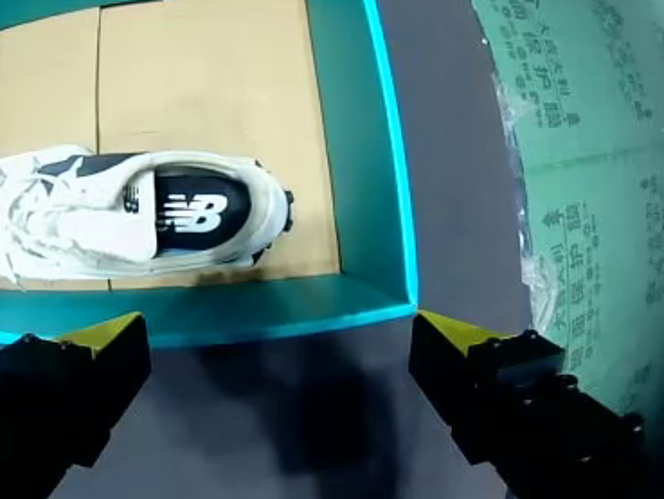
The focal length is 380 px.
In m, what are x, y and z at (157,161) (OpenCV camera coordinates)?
(-0.109, -0.053, 0.216)

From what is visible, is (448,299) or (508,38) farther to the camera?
(508,38)

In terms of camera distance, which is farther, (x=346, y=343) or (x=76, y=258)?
(x=346, y=343)

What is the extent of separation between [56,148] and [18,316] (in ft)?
0.457

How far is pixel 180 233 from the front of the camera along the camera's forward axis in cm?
26.6

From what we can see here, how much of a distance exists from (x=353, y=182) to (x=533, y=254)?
1.332 meters

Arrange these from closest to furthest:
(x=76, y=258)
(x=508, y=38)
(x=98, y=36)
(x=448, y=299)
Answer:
(x=76, y=258)
(x=98, y=36)
(x=448, y=299)
(x=508, y=38)

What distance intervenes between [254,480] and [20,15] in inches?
21.18

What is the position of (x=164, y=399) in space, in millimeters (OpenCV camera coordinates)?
(-152, 150, 322)

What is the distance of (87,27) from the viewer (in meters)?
0.265

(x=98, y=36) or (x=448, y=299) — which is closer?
(x=98, y=36)

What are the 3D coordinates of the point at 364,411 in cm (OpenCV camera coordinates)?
(3.8, 17.1, 37.6)

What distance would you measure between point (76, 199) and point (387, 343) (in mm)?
305

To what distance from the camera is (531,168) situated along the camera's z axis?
134.4 cm

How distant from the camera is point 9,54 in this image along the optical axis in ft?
0.795

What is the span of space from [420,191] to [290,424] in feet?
0.870

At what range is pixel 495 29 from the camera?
1.286 metres

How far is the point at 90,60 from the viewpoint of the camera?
0.271m

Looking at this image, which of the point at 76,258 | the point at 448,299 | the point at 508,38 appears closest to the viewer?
the point at 76,258

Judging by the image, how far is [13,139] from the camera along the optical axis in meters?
0.256

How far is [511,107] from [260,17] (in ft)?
4.292

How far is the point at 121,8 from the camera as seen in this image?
27.3cm

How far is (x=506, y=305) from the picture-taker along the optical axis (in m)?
0.416
